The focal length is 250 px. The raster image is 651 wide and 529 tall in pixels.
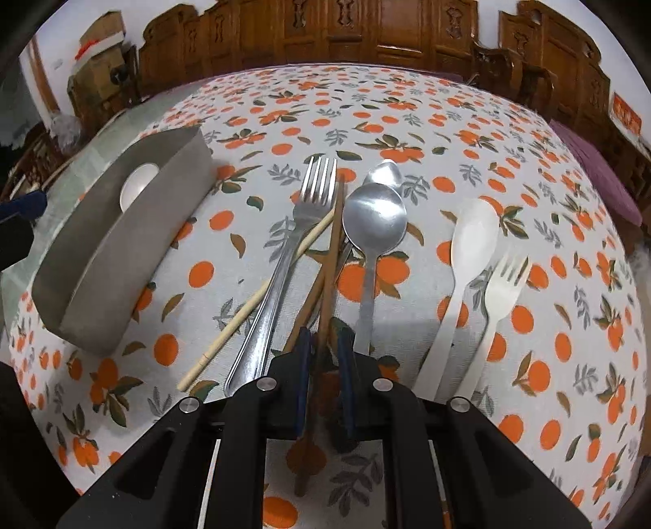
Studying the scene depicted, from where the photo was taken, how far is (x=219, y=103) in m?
0.347

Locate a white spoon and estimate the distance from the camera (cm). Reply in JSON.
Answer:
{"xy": [474, 240], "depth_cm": 14.3}

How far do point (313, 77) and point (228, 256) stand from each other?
43.0 centimetres

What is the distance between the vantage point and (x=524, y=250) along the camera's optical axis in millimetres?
150

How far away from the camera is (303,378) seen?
0.274 ft

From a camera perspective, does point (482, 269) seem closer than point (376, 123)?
Yes

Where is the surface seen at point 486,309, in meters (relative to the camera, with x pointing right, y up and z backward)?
(0.100, -0.022, -0.131)

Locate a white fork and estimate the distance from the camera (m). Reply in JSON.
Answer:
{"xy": [505, 281], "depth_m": 0.132}

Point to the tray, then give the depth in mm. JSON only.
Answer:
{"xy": [122, 228], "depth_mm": 125}

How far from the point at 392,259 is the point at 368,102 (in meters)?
0.266

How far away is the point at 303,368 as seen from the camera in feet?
0.290

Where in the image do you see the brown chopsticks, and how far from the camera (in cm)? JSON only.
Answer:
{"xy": [332, 244], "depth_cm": 15.9}

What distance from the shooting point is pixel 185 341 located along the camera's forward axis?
0.443ft

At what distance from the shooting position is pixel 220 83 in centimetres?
45.3

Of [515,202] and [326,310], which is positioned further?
[515,202]

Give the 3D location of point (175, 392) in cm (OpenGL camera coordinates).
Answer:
(-8.9, -7.0, -11.9)

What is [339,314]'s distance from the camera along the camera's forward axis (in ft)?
0.454

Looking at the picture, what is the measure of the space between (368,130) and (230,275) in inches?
8.32

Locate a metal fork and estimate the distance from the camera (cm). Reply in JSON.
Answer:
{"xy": [285, 261], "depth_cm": 15.9}

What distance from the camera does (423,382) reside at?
4.39 inches

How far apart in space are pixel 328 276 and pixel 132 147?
26.6 cm

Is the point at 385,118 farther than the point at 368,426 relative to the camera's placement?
Yes
